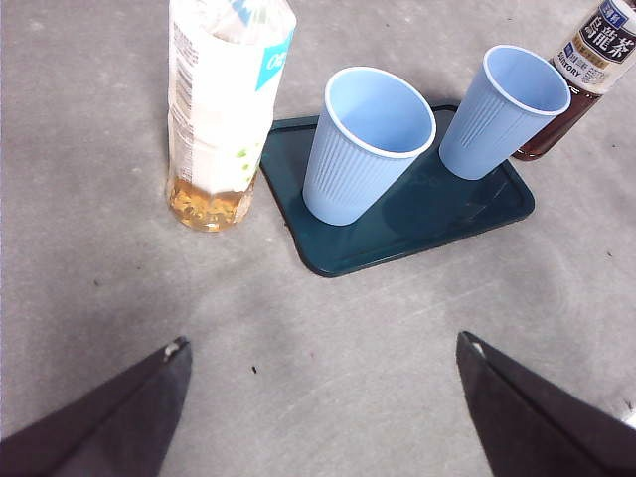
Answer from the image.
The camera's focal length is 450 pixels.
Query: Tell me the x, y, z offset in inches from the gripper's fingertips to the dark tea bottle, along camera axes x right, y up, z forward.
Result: (9.4, 7.6, 10.9)
